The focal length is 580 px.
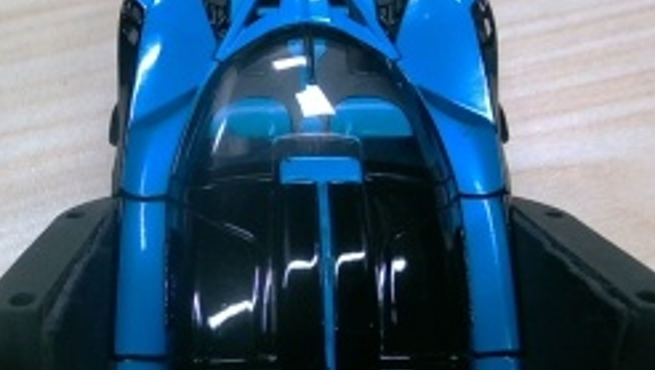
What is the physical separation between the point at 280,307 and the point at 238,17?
0.150ft

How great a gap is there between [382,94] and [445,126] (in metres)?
0.011

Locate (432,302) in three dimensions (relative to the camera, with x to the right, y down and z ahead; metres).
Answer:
(0.014, 0.016, 0.083)

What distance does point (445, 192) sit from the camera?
0.088 metres

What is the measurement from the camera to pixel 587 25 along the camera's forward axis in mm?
144

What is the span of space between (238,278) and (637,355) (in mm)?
49

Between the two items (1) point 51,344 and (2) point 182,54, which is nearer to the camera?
(1) point 51,344

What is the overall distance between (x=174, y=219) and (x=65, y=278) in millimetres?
20

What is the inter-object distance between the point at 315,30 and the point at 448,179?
31 millimetres

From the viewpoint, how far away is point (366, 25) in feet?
0.306

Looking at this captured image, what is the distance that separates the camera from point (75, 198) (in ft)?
0.384

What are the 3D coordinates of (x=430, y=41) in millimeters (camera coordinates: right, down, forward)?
(16, -23, 95)

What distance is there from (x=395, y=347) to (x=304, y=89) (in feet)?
0.132

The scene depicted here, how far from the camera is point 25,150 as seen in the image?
0.119 metres

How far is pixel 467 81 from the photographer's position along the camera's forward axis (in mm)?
94

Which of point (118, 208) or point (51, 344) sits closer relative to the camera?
point (51, 344)

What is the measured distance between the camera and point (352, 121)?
0.088 m

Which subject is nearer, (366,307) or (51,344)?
(51,344)

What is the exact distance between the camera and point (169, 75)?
8.8 centimetres

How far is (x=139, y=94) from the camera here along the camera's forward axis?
0.087 m

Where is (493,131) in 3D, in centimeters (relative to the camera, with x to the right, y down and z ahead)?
(2.5, -0.8, 9.2)
